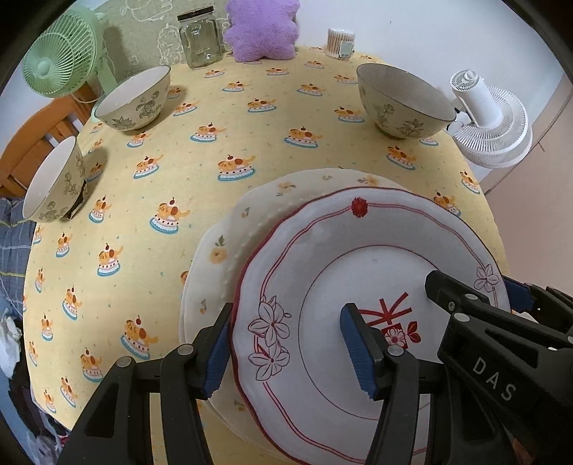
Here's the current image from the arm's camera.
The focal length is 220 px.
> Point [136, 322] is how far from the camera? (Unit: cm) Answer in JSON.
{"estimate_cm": 15.2}
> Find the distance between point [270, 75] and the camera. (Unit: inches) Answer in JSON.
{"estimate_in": 10.9}
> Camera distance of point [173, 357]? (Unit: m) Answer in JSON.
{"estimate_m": 0.068}
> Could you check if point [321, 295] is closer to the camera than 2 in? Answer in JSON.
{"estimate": false}
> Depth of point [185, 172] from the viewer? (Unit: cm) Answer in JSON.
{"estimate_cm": 20.4}
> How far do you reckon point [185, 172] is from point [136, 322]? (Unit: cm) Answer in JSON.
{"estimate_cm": 15.6}
